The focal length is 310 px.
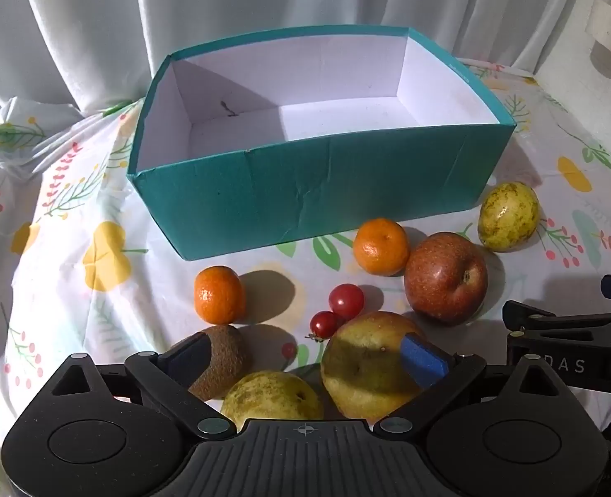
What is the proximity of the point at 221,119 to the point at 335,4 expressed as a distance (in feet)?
0.79

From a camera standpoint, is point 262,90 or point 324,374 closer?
point 324,374

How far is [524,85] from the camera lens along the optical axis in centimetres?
43.5

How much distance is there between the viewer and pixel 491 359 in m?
0.20

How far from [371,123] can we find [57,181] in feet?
1.43

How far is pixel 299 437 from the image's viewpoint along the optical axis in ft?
0.17

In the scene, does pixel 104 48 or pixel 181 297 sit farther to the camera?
pixel 104 48

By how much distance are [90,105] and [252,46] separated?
0.971ft

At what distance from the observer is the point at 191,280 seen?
0.25 metres

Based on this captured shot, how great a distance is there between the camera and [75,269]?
0.26m

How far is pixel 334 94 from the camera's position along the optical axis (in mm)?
361

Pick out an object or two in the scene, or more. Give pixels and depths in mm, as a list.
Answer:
- teal cardboard box (325, 195): 217 mm
- red apple (445, 278): 190 mm
- yellow-green pear (366, 367): 157 mm
- kiwi (225, 361): 180 mm

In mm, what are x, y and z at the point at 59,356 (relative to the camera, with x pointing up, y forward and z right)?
(-98, 207, -231)

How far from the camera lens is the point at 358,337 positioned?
169mm

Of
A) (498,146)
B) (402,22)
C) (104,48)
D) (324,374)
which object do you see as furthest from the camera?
(402,22)

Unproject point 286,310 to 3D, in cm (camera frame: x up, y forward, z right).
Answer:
(-4.7, 23.4, -1.5)

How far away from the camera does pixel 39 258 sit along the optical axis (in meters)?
0.27

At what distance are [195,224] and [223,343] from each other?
0.291 feet
